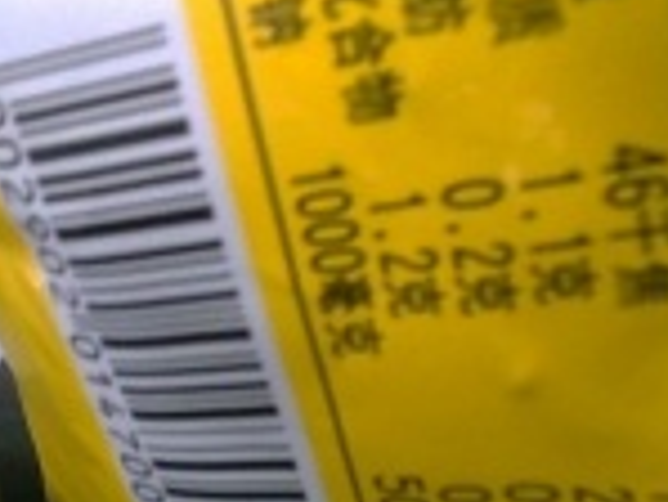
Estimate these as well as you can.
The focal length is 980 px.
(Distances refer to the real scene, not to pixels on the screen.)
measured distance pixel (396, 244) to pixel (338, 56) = 1.0 cm.
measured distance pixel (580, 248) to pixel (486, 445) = 1.2 cm.
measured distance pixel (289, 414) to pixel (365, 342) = 0.7 cm.
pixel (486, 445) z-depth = 5.4 cm.
